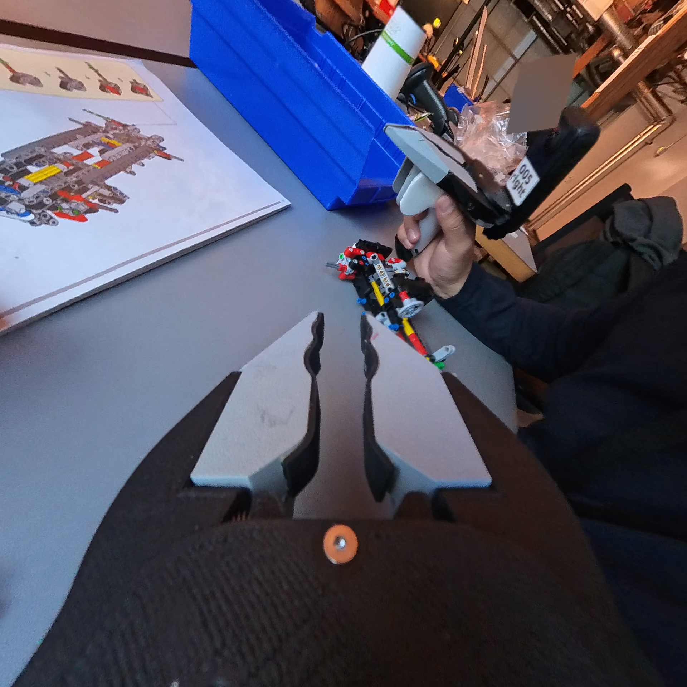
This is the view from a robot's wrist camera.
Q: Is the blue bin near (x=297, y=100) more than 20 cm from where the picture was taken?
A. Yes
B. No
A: A
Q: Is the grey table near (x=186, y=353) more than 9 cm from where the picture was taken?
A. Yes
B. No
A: A
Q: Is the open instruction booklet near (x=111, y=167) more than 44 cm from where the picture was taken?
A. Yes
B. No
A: B
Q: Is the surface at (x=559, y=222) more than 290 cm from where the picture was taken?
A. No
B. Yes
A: B
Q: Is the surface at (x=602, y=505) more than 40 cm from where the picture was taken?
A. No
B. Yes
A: A
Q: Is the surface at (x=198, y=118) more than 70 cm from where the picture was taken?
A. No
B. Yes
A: A
